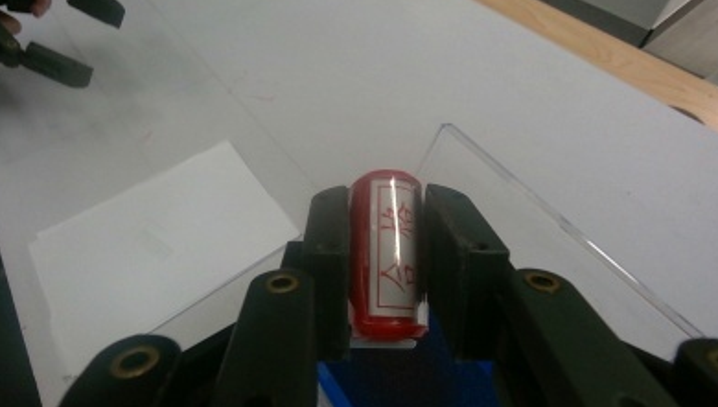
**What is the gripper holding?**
A red cylinder with a white label

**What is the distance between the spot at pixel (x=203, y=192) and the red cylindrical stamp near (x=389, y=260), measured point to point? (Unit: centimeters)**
A straight line from the spot at pixel (x=203, y=192) to the red cylindrical stamp near (x=389, y=260) would be 22.9 cm long.

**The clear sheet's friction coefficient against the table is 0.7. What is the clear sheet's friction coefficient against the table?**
The clear sheet's friction coefficient against the table is 0.7.

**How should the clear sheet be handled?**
Lift it by its edges to avoid smudging or scratching it.

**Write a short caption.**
A robot gripper works above a white table with paper and a clear plastic sheet on it.

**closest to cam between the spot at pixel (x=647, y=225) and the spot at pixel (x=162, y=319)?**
Between the spot at pixel (x=162, y=319) and the spot at pixel (x=647, y=225), the nearer to the camera turns out to be the spot at pixel (x=162, y=319).

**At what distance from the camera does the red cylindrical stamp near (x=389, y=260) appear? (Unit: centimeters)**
Judging by eye, the red cylindrical stamp near (x=389, y=260) is 9.4 cm from the camera.

